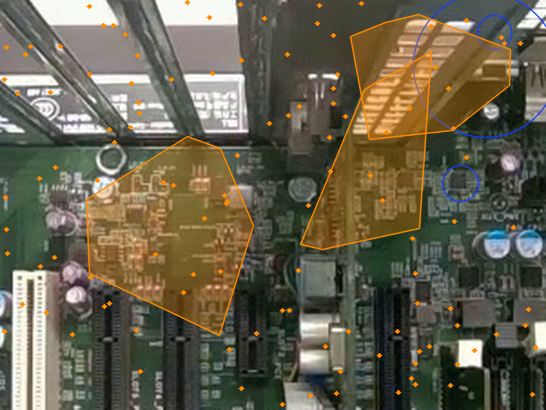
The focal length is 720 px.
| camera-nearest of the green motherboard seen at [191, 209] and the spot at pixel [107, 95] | the spot at pixel [107, 95] |
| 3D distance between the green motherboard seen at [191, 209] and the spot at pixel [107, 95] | 5.1 centimeters |
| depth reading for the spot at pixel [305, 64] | 13.8 centimeters |
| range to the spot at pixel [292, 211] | 21.4 centimeters |
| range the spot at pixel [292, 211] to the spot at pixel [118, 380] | 7.1 centimeters |
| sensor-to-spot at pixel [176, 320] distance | 20.8 centimeters |
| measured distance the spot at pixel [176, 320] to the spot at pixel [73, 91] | 7.3 centimeters |
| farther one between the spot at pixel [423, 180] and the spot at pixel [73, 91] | the spot at pixel [423, 180] |
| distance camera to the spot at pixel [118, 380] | 20.5 centimeters |
